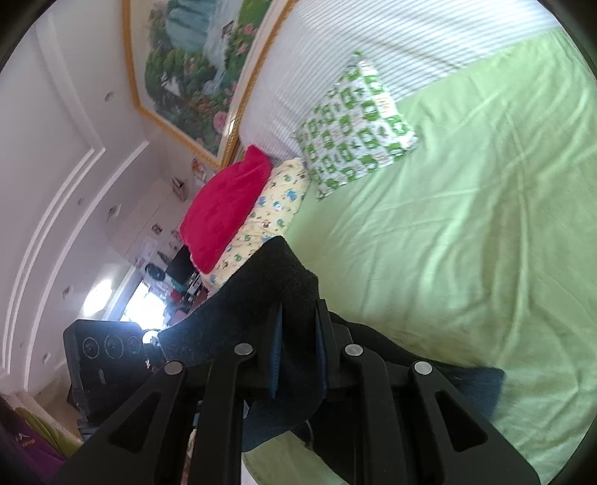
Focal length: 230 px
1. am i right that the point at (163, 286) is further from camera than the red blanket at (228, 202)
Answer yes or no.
Yes.
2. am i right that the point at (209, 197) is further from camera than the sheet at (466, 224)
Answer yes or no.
Yes.
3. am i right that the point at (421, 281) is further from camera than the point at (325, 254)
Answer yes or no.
No.
